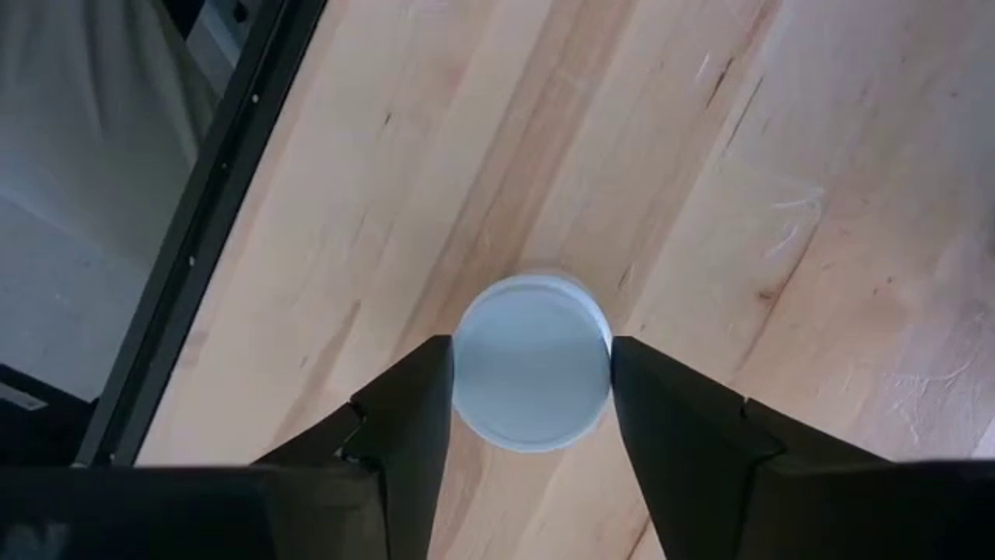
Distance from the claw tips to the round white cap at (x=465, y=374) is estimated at 1.7 centimetres.
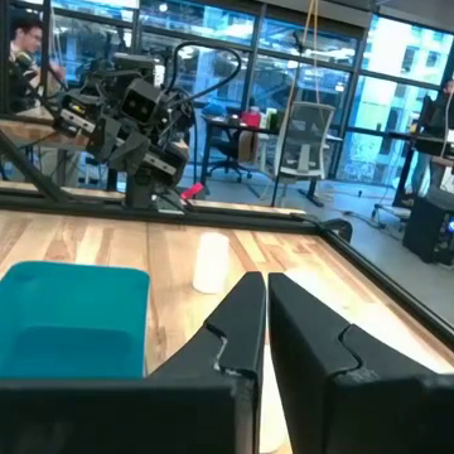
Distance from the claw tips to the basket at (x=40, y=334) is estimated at 35.3 centimetres.
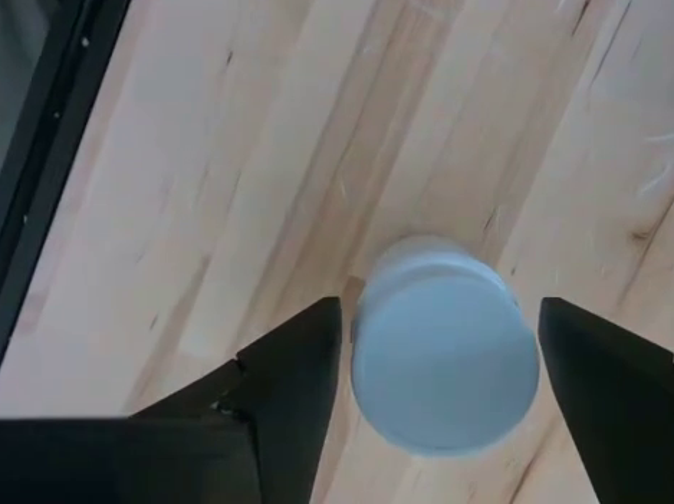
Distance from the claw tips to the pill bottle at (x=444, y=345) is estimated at 2.6 centimetres.
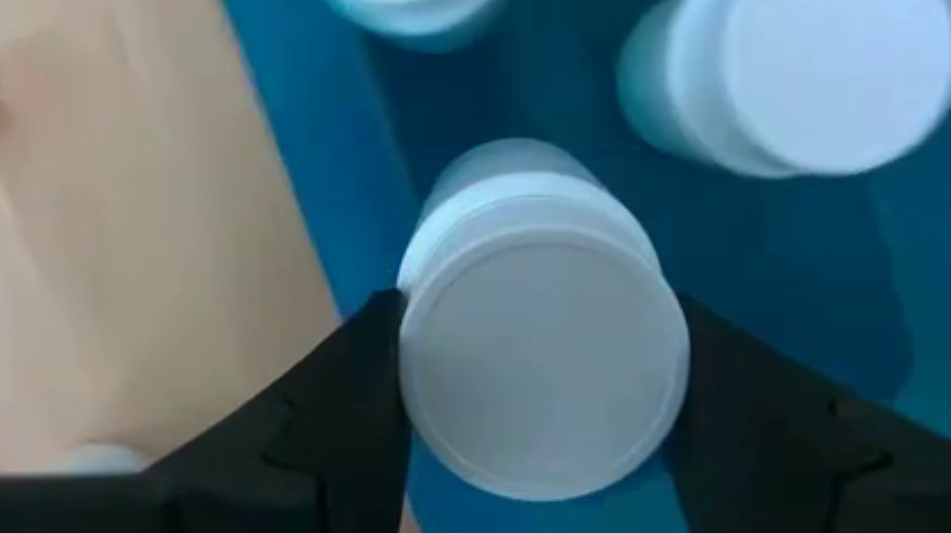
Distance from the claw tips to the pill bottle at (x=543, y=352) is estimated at 1.5 centimetres.
